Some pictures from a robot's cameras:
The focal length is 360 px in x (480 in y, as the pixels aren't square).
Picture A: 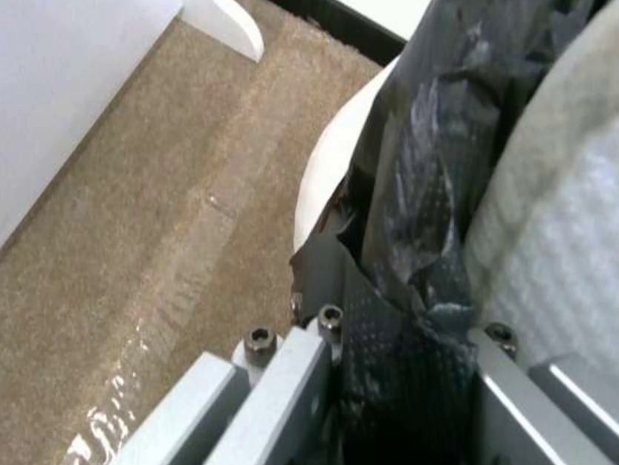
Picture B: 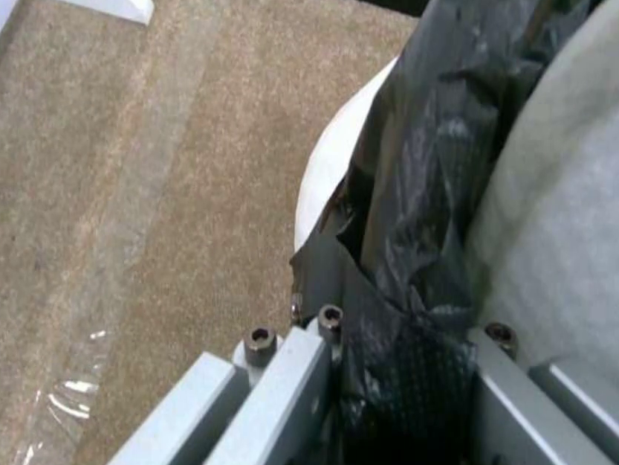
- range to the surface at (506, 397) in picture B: 75 mm
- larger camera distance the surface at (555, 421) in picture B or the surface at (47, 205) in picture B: the surface at (47, 205) in picture B
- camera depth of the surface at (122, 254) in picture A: 435 mm
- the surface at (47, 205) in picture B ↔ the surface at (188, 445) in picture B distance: 392 mm
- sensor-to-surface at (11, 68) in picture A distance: 354 mm
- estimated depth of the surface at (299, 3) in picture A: 609 mm
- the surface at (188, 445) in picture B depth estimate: 70 mm
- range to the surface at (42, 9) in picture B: 439 mm
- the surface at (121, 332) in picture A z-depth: 405 mm
